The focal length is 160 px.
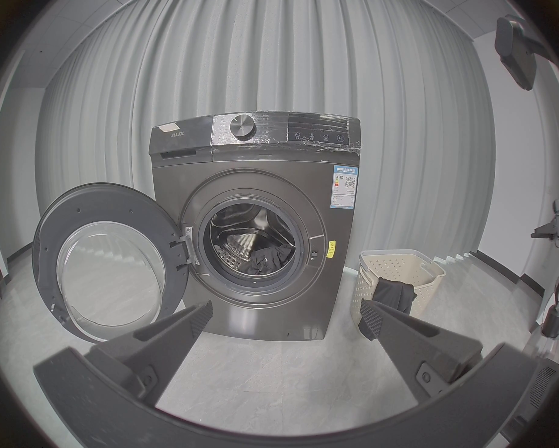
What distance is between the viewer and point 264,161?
0.369 meters

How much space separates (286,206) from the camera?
416 mm

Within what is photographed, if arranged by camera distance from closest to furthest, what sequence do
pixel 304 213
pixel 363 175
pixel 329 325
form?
1. pixel 304 213
2. pixel 329 325
3. pixel 363 175

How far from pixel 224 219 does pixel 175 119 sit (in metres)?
0.714

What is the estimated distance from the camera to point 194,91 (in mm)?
736

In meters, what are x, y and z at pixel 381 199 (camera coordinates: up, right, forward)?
(0.166, 0.705, 0.960)

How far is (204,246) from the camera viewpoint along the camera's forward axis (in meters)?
0.468

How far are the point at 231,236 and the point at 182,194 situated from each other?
1.348 ft

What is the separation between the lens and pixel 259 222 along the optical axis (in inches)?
28.98

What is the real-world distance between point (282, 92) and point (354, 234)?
1016 millimetres

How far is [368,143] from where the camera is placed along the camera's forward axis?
833 millimetres

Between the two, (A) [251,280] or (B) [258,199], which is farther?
(A) [251,280]

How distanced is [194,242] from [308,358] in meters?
0.636

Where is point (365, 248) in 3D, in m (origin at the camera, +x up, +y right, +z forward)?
(-0.179, 0.616, 1.041)

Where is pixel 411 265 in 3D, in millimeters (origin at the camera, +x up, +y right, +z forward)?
(-229, 721, 687)

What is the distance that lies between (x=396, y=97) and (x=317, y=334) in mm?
1425

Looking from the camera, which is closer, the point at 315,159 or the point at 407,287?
the point at 315,159

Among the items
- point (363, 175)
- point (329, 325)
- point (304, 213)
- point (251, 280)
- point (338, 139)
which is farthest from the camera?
point (363, 175)

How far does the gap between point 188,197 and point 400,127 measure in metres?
1.223

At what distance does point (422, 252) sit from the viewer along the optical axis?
1050mm

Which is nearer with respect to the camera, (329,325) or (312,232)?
(312,232)

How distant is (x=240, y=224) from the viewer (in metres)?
0.749

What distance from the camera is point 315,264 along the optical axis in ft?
1.530
